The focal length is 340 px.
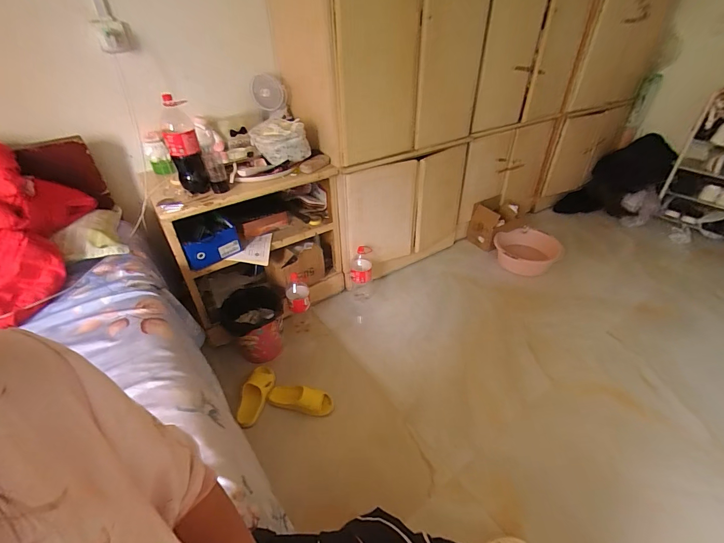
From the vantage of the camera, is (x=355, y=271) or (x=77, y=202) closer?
(x=77, y=202)

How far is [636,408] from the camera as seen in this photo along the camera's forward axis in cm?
129.2

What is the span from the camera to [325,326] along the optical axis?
1.680 meters

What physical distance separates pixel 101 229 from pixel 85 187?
228 millimetres

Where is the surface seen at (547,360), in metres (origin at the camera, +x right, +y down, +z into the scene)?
(0.801, 0.386, 1.475)

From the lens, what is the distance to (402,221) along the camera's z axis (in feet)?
5.631

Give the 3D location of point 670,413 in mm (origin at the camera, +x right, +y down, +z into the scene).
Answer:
(1147, 529, 1268)

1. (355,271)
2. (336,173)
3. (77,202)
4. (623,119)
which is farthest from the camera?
(623,119)

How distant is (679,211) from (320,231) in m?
2.138

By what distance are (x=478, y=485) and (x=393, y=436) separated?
310 mm

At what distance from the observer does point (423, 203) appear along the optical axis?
172.6 cm

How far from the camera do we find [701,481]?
3.555 feet

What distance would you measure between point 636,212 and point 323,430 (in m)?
2.272

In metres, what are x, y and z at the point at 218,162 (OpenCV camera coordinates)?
(-0.566, -0.429, 1.349)

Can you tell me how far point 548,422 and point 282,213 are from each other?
1339 millimetres

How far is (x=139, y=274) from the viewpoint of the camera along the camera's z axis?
1.062 metres

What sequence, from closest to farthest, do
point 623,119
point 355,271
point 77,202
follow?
1. point 77,202
2. point 355,271
3. point 623,119

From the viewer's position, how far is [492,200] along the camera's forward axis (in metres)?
2.021

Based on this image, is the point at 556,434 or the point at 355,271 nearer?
the point at 556,434

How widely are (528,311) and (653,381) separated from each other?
1.766 ft

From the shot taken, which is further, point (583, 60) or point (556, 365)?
point (583, 60)

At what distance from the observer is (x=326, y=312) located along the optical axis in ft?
5.731

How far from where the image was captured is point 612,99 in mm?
1964
